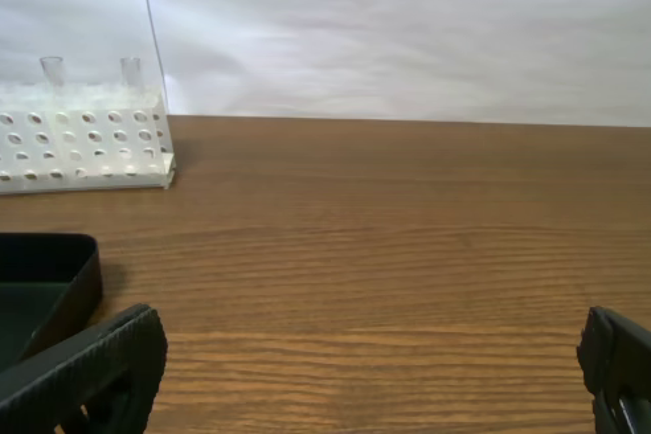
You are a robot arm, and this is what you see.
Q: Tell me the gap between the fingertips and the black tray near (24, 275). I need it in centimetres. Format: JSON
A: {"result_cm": 34.4}
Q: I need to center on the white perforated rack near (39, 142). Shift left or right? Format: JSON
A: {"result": "left"}
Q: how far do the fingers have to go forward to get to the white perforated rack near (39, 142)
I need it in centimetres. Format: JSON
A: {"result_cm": 27.6}
